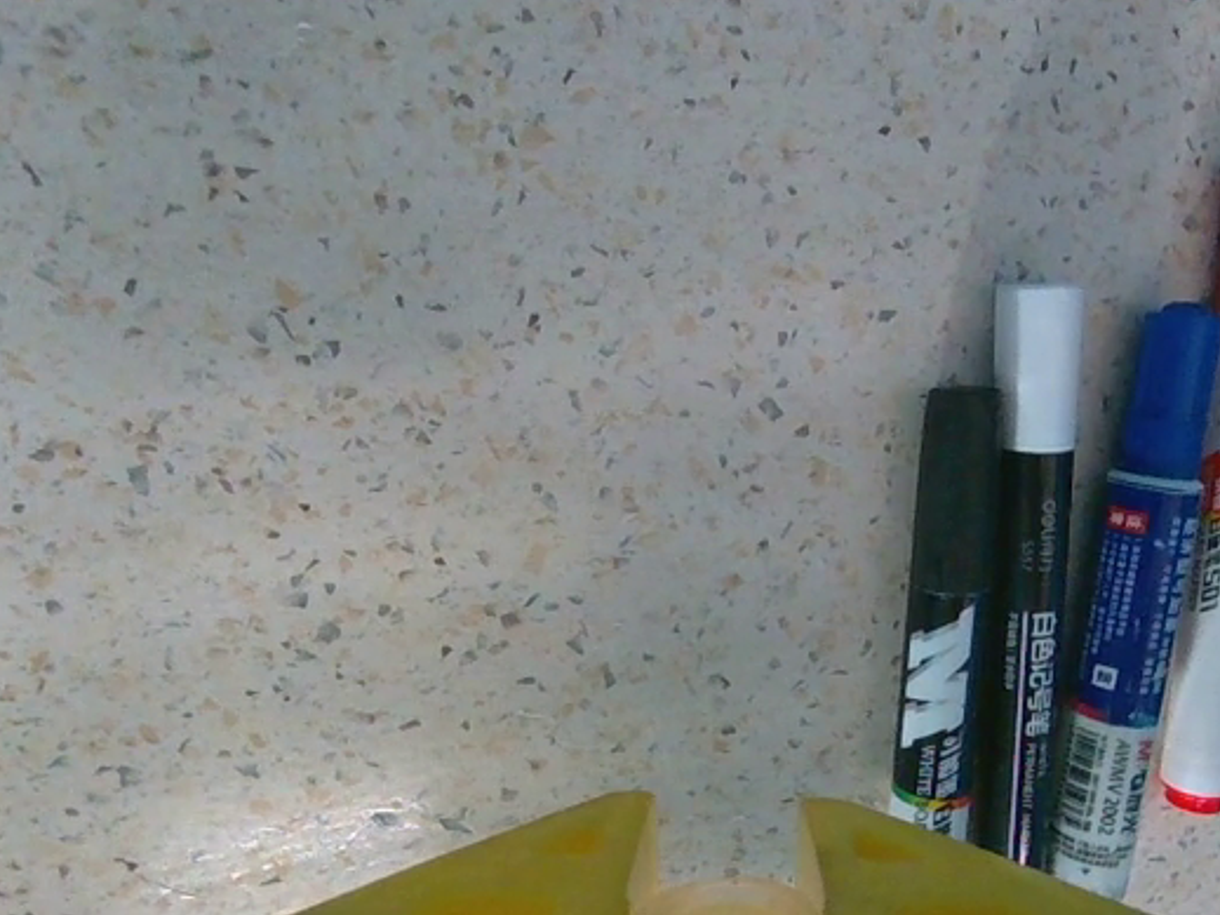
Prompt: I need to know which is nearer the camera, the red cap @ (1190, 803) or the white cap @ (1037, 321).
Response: The white cap.

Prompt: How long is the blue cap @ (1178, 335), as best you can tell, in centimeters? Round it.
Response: About 3 cm.

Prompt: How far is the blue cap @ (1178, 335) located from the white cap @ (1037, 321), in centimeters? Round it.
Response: About 4 cm.

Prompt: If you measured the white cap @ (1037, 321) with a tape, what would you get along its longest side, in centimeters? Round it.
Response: About 3 cm.

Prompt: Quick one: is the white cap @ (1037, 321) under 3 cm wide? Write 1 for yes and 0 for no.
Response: 1

